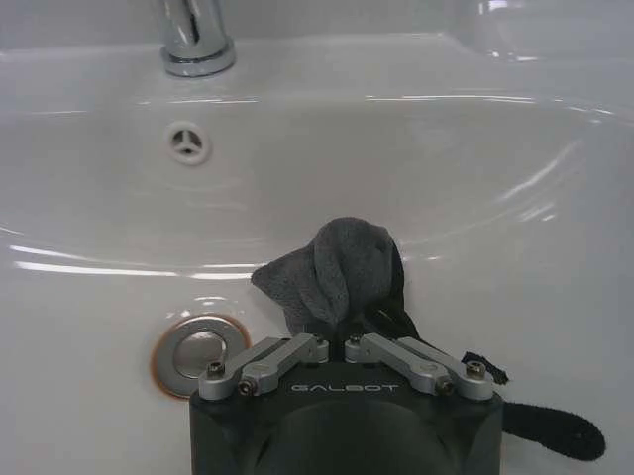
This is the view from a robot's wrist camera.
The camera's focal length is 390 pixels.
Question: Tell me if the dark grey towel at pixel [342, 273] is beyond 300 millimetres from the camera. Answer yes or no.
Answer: No.

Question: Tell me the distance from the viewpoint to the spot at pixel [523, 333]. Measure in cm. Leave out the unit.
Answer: 22.7

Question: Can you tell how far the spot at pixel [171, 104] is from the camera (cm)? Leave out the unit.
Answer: 23.4

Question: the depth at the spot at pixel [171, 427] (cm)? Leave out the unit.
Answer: 22.0

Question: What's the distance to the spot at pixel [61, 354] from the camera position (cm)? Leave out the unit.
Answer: 24.9

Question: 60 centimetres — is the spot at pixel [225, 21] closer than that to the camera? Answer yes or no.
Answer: Yes.

